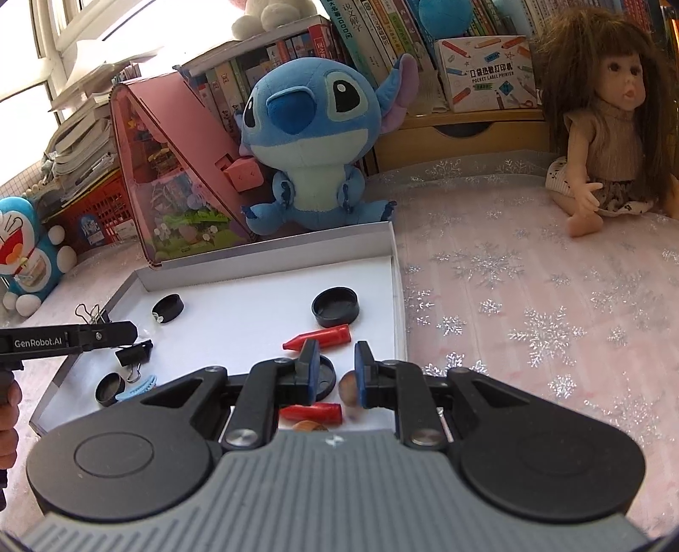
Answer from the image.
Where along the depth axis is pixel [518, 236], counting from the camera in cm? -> About 25.3 cm.
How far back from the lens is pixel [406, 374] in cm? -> The camera is 8.8 cm from pixel [406, 374].
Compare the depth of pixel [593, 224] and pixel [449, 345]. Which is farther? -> Pixel [593, 224] is the farther one.
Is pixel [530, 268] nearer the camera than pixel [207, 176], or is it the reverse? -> It looks like pixel [530, 268] is nearer.
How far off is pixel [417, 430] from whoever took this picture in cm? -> Approximately 5.8 cm.
